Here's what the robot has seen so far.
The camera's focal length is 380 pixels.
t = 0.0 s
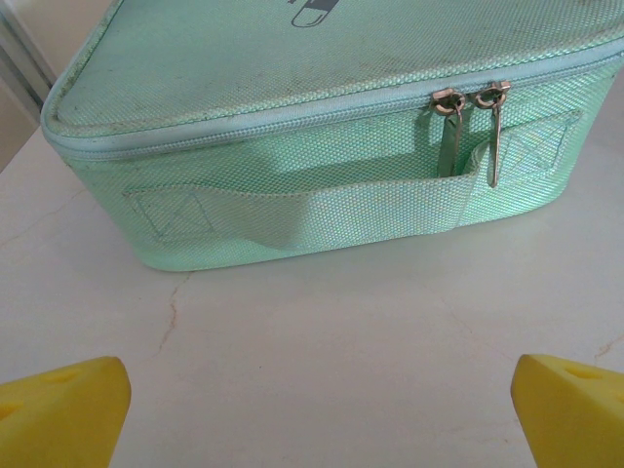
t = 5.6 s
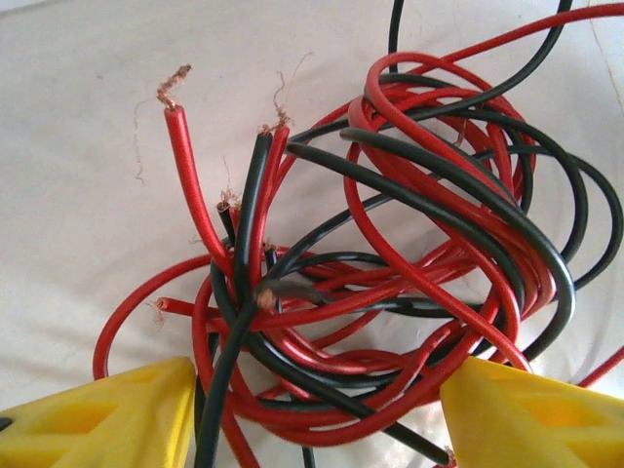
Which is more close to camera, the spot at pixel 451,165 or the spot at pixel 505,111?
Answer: The spot at pixel 451,165.
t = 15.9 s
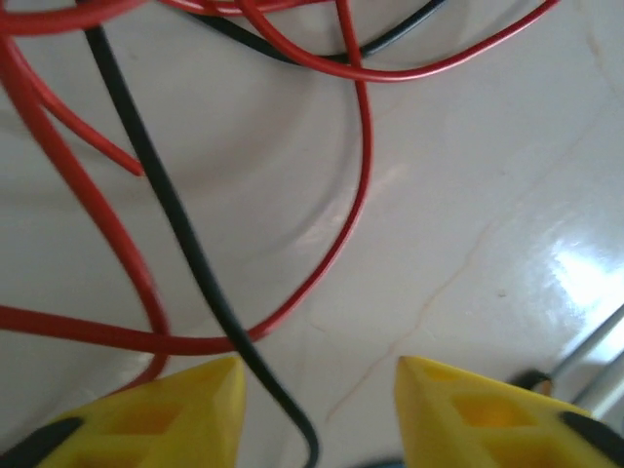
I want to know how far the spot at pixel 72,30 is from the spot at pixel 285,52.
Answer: Approximately 4.8 centimeters.
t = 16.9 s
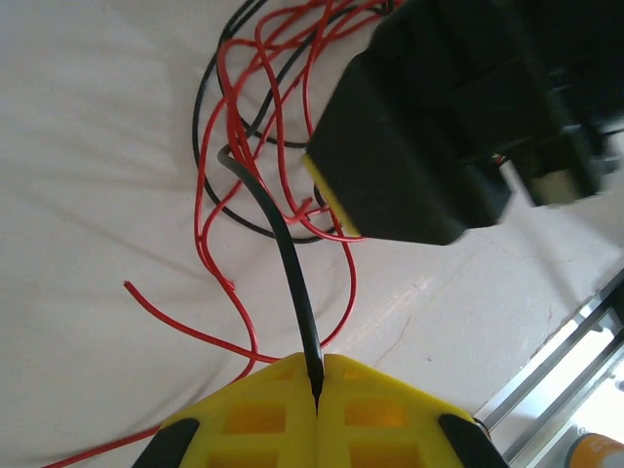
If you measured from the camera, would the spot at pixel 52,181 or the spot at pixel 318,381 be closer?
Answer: The spot at pixel 318,381.
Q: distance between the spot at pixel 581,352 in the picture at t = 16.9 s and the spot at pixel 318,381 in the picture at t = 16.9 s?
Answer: Approximately 30.0 centimeters.
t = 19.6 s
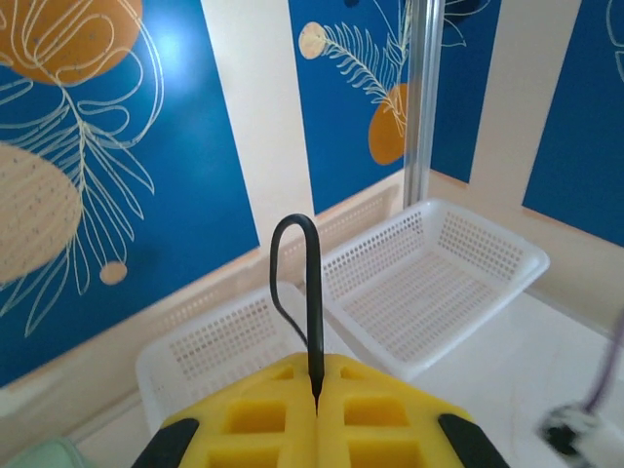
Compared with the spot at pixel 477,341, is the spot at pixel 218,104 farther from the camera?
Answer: No.
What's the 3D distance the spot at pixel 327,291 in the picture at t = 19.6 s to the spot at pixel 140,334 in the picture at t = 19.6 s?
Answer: Approximately 31.9 centimeters.
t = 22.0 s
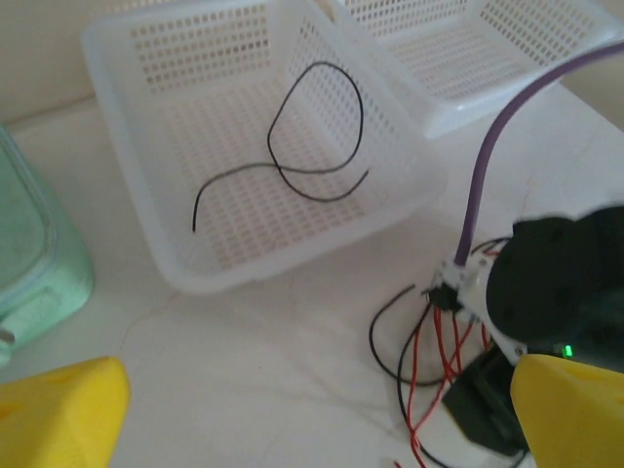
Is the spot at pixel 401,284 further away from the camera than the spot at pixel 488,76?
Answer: No.
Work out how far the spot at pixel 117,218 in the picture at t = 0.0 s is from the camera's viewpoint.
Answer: Approximately 17.5 centimeters.
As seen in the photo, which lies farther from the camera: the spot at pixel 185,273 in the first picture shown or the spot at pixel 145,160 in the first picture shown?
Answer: The spot at pixel 185,273 in the first picture shown.
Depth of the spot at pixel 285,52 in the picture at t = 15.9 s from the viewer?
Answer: Approximately 9.8 centimeters.
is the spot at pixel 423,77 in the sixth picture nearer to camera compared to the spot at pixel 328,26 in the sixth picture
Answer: No.
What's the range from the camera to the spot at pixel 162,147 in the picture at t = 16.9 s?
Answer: Approximately 21.4 centimeters.
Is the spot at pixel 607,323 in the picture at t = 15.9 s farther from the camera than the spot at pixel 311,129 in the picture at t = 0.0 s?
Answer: Yes.
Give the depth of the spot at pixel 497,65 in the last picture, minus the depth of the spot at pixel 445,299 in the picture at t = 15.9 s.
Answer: 45.2 centimeters.
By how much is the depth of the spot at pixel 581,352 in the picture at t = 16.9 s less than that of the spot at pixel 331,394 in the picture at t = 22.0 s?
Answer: 5.5 centimeters.
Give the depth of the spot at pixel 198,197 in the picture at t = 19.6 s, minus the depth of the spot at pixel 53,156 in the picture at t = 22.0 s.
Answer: 12.7 centimeters.
